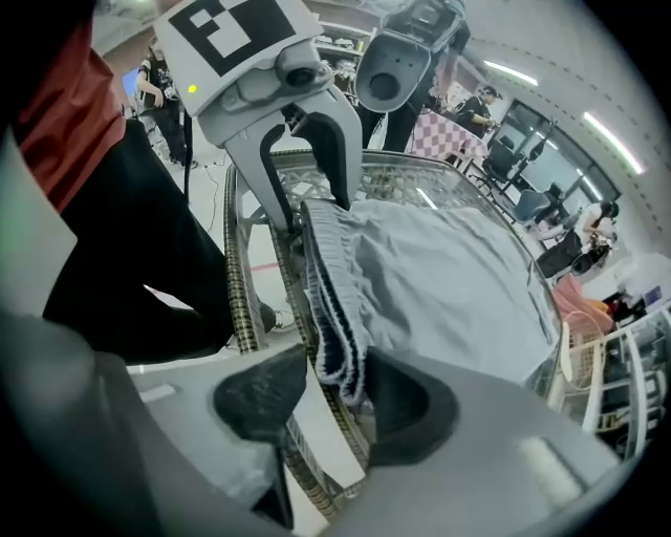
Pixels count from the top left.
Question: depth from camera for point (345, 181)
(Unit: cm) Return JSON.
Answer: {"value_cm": 13.0}

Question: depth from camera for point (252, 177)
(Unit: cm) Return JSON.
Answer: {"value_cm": 9.9}

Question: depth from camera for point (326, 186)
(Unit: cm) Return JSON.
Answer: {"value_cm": 23.0}

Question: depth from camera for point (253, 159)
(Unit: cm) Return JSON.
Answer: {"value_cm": 9.1}

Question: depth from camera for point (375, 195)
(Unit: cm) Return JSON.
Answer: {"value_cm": 25.9}

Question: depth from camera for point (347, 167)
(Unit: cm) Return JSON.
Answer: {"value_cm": 12.2}

